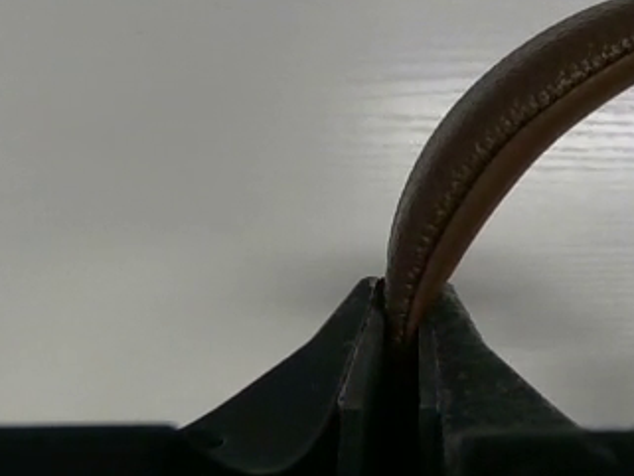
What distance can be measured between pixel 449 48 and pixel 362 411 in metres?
0.243

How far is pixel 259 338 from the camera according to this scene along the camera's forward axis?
0.300 m

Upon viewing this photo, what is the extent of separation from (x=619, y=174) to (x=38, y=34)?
0.234 metres

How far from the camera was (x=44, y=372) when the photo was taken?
0.301m

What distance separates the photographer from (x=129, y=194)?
0.305 m

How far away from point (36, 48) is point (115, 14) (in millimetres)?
32

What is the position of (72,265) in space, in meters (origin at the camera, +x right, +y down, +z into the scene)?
(-0.089, 0.010, 0.304)

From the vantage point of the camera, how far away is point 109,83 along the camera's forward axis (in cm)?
30.8

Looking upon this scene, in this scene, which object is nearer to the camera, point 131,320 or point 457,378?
point 457,378

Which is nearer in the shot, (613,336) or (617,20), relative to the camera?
(617,20)

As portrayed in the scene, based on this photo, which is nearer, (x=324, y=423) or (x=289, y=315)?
(x=324, y=423)

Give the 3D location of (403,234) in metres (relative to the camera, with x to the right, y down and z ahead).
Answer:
(0.014, -0.001, 0.123)

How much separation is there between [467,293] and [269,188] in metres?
0.087

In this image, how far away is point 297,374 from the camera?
98 millimetres

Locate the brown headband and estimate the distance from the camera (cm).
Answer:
(589, 52), 11.4 cm

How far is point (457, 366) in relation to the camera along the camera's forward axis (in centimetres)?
9.7

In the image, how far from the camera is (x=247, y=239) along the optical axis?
0.993 feet

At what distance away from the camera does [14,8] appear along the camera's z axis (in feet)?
1.022
